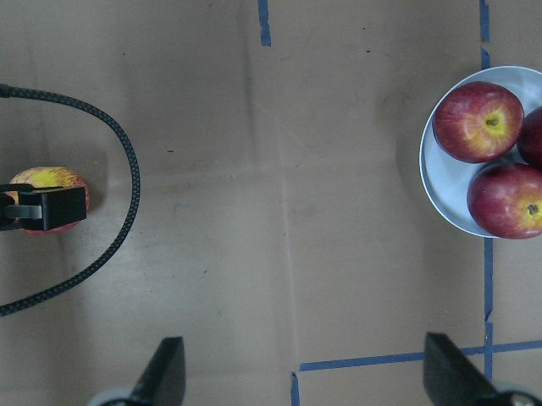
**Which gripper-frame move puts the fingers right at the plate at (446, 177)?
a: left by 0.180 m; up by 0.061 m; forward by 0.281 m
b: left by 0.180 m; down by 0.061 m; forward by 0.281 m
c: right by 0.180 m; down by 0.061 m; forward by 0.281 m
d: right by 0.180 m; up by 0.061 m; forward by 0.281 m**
d

